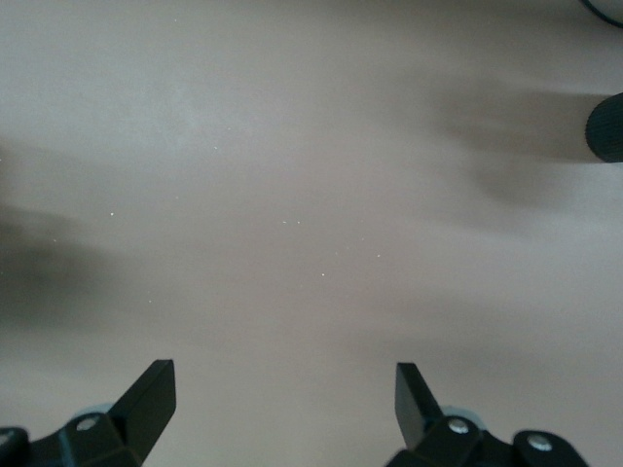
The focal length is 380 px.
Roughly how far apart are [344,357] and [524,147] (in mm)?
419

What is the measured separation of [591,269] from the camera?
1.867 ft

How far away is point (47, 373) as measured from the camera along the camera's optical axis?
0.61 meters

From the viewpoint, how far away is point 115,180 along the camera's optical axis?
0.57 metres

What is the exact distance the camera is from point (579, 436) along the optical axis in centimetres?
60.1

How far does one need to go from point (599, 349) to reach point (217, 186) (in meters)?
0.64

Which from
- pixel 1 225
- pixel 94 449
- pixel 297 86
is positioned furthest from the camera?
pixel 1 225

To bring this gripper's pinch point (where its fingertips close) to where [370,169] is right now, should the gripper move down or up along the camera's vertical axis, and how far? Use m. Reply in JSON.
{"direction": "up", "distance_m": 0.157}

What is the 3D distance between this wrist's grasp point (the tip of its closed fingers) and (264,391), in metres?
0.49

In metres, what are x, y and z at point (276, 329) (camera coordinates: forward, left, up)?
(0.594, 0.058, -0.149)

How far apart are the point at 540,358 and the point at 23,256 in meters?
0.83

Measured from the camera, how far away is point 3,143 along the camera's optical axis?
1.874 ft

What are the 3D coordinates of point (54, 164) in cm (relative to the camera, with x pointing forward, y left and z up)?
(57.3, 39.8, 10.8)

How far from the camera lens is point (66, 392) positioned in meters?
0.62

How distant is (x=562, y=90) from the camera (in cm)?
54.0

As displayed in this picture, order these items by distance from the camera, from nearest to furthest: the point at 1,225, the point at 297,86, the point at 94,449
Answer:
the point at 94,449
the point at 297,86
the point at 1,225

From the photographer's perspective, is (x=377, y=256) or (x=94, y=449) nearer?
(x=94, y=449)

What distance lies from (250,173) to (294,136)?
8.5 cm

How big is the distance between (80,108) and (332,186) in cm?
39.7

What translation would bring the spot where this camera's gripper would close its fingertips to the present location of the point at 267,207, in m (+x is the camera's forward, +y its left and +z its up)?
(0.408, 0.060, 0.101)

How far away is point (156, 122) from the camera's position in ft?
1.84

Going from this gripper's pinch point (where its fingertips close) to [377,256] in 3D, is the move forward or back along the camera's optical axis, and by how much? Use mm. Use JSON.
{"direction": "forward", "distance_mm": 412}

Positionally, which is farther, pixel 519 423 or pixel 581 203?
pixel 519 423

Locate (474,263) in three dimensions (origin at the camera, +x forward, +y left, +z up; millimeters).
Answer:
(573, -245, -43)

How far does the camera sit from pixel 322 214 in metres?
0.57

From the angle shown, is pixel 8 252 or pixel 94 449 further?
pixel 8 252

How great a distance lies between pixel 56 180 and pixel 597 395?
2.990 ft
